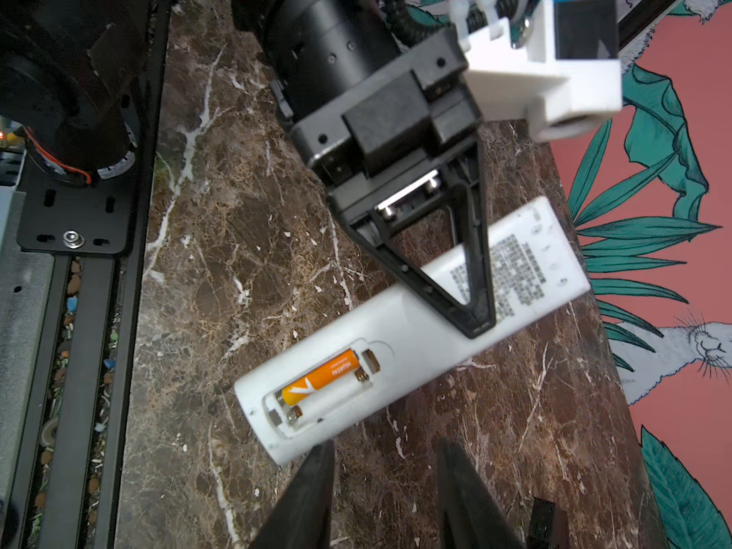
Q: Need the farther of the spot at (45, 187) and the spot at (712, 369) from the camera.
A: the spot at (712, 369)
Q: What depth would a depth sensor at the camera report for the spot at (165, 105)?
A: about 0.358 meters
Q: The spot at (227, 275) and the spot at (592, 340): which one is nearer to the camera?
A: the spot at (227, 275)
